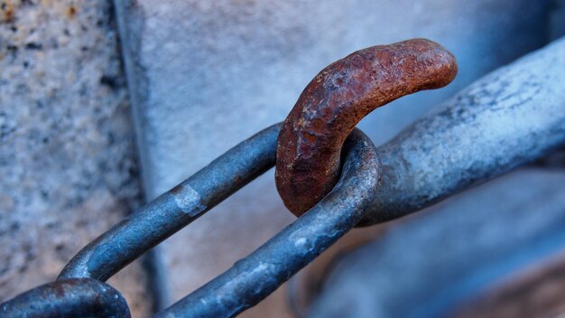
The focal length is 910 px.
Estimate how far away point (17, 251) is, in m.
0.179
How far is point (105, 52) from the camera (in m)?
0.179
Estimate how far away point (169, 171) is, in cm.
18.6
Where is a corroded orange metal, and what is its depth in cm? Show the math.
Location: (347, 109)
Endpoints: (277, 180), (430, 41)
Apparent size = √((430 - 277)² + (180 - 41)²) = 207 px
Physical size ≈ 3.2 cm
Distance from the camera = focal length · physical size / apparent size = 910 · 3.2 / 207 = 14.1 cm
